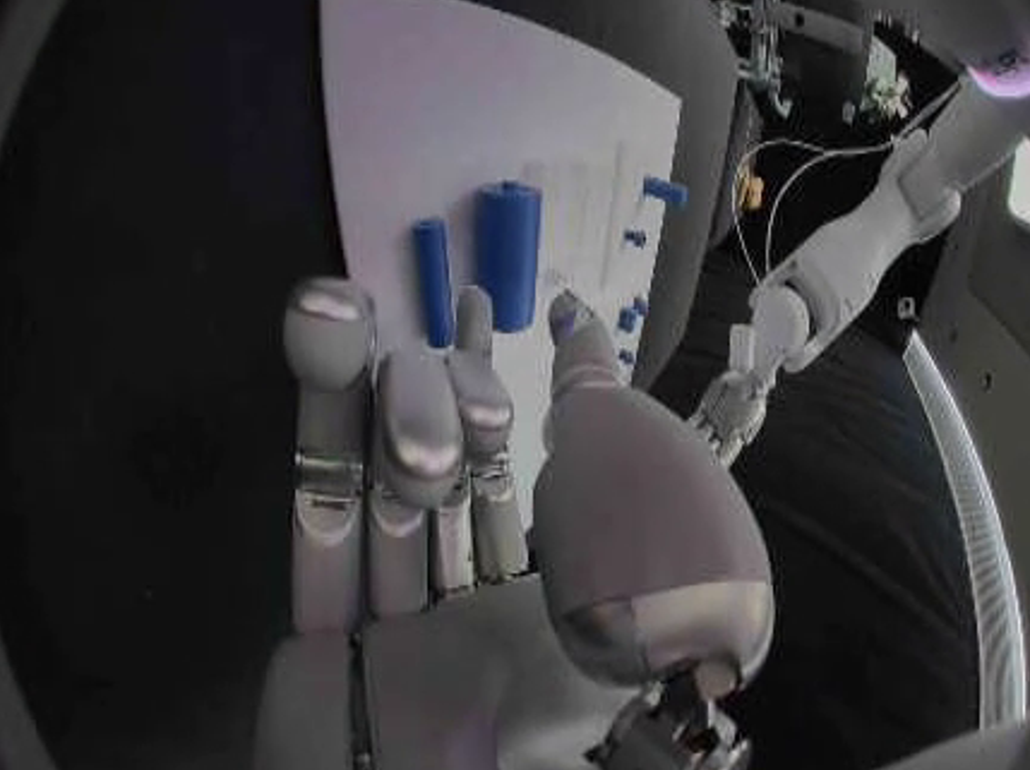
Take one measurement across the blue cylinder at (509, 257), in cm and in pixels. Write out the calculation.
Actual span ≈ 2.9 cm
Opposite edges: (476, 255), (536, 259)
Span in the image = √((536 − 476)² + (259 − 255)²) = 60 px
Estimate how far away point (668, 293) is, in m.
0.530
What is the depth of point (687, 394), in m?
1.370
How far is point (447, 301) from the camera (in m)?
0.140
